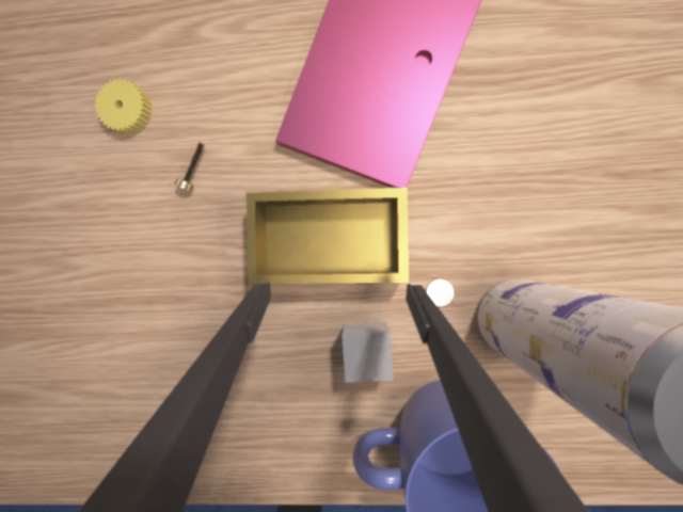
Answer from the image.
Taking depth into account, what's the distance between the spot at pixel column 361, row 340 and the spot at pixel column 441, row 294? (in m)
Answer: 0.07m.
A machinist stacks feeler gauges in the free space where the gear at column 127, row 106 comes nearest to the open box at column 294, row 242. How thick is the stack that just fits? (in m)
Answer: 0.10m.
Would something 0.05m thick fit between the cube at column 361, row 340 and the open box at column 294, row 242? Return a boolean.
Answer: False
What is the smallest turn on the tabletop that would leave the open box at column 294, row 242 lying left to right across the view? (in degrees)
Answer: 1°.
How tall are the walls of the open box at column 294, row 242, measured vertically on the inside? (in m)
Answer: 0.02m.
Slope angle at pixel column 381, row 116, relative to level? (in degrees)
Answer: 0°.
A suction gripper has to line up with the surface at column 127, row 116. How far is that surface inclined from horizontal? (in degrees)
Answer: 0°.
